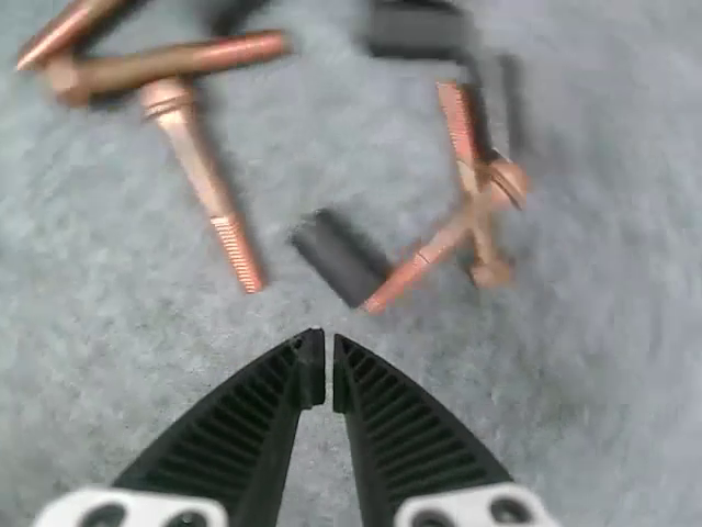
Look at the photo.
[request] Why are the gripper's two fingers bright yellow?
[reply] They aren't yellow; they're black.
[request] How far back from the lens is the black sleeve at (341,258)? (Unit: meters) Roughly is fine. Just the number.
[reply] 0.17
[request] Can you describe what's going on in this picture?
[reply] Several copper-coloured bolts and some black cylindrical pieces are scattered over a mottled grey surface. A gripper with two dark, ridged fingers reaches in from the bottom of the view. Parts of the picture look a little blurry.
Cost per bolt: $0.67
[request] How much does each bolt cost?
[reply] $0.67
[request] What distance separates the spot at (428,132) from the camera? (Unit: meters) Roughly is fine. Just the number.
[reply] 0.19
